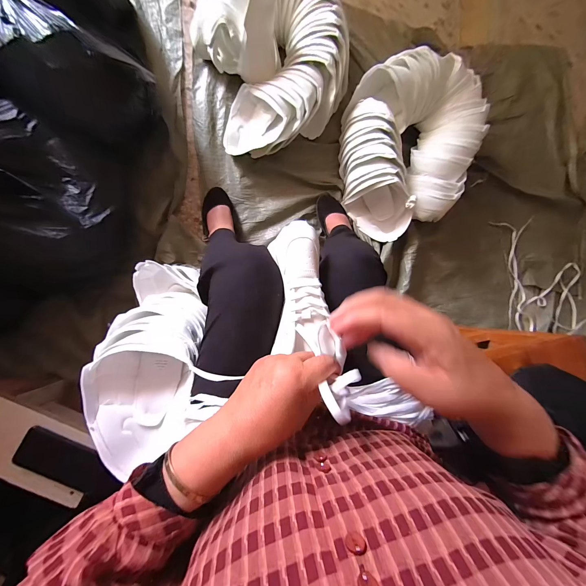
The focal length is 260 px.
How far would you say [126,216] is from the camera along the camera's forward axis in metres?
0.726

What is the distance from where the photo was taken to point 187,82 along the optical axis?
32.92 inches

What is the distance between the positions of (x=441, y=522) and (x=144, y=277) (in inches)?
25.27

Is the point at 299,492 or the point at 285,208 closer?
the point at 299,492

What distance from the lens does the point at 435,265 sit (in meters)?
0.892

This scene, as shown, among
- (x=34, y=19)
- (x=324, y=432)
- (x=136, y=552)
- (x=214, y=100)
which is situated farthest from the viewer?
(x=214, y=100)

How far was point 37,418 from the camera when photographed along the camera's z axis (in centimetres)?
55.4

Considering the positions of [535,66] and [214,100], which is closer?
[214,100]

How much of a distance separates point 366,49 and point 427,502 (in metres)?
1.240

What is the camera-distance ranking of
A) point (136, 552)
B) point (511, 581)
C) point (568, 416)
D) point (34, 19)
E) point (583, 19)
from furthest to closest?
point (583, 19) > point (34, 19) > point (568, 416) > point (136, 552) > point (511, 581)

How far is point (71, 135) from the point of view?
59.9cm

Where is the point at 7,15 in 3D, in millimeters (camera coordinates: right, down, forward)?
(-553, -537, 506)

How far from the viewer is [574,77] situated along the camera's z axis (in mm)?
1118

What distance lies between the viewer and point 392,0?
0.951 m

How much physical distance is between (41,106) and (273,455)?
2.727 feet

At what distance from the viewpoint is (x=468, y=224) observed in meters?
0.925

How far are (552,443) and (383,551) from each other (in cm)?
16.9

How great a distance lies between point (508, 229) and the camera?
3.113ft

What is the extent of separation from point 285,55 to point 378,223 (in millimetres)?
608

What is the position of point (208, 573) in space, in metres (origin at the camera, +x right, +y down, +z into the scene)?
(-0.057, 0.188, 0.175)

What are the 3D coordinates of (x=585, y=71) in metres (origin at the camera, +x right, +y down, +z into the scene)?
(1.220, -0.922, 1.091)

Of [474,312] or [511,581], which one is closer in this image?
[511,581]

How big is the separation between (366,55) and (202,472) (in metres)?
1.244
